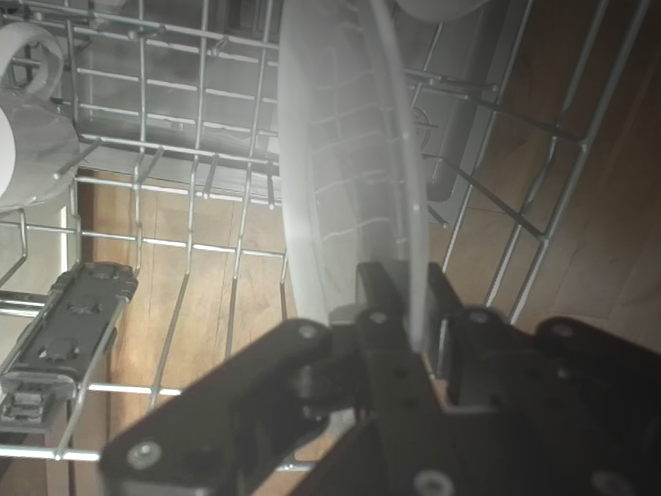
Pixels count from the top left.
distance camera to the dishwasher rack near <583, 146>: 26 cm.
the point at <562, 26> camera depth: 94 cm.
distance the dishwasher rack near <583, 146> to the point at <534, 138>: 83 cm.
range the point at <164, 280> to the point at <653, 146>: 105 cm.
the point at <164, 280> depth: 108 cm.
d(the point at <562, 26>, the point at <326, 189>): 90 cm.
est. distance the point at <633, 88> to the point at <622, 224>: 29 cm.
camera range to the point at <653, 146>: 106 cm.
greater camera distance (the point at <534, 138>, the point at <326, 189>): The point at <534, 138>.
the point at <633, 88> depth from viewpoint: 100 cm.
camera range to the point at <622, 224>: 112 cm.
